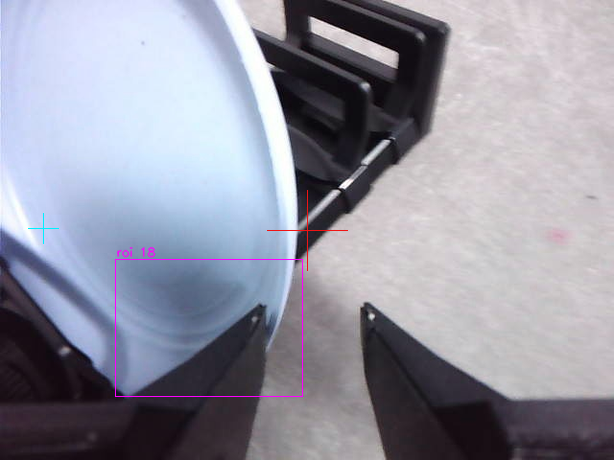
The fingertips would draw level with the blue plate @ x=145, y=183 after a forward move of 5 cm.
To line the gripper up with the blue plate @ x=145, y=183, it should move 6 cm left and 3 cm up.
